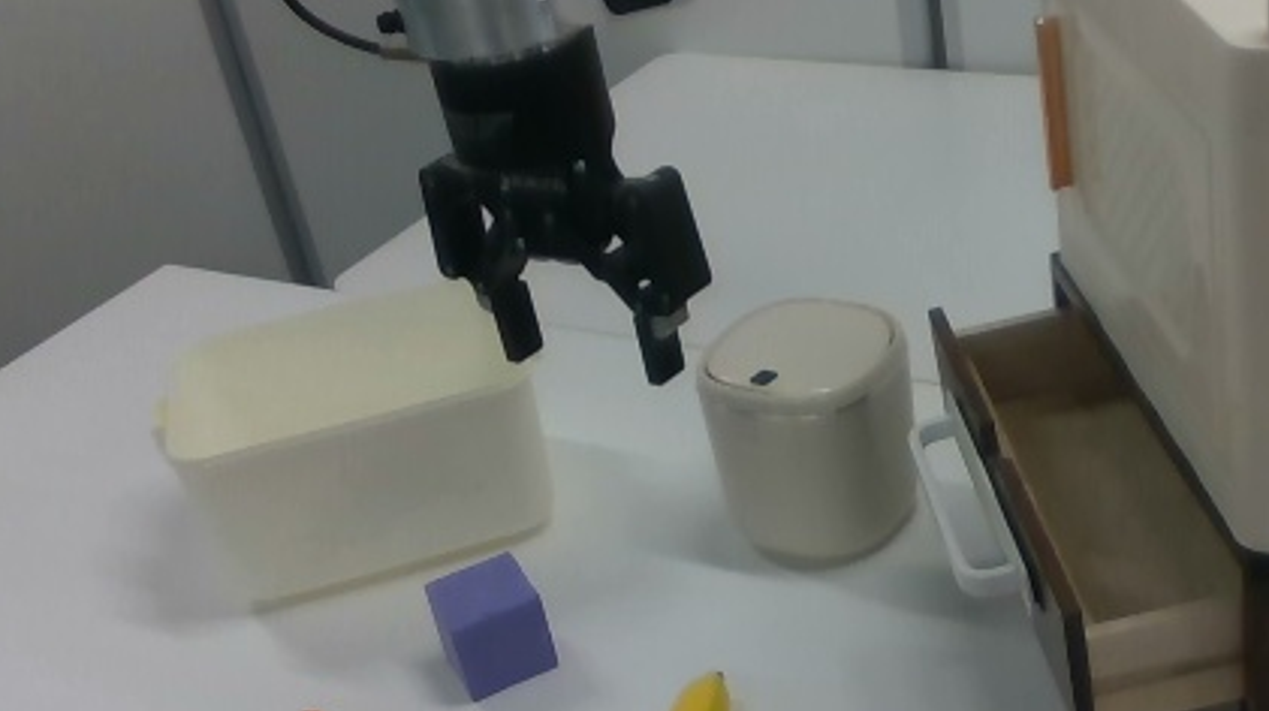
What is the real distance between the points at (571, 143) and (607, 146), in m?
0.022
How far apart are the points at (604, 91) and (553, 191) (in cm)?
5.1
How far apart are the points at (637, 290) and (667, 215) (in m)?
0.040
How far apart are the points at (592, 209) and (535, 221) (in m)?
0.038
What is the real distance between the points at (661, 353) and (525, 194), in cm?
9.6
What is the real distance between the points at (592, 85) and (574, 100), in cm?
1.4
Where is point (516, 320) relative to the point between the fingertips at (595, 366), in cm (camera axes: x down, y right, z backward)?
-2.3, -4.1, -1.2
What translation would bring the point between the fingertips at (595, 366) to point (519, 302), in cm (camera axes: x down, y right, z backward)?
-3.2, -3.9, -1.2
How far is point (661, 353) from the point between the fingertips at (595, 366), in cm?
5.4
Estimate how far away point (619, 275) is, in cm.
84.0
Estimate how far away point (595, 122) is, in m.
0.819
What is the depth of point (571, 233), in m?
0.836
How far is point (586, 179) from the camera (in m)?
0.824
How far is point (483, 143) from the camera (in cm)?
80.8
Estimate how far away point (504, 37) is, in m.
0.776
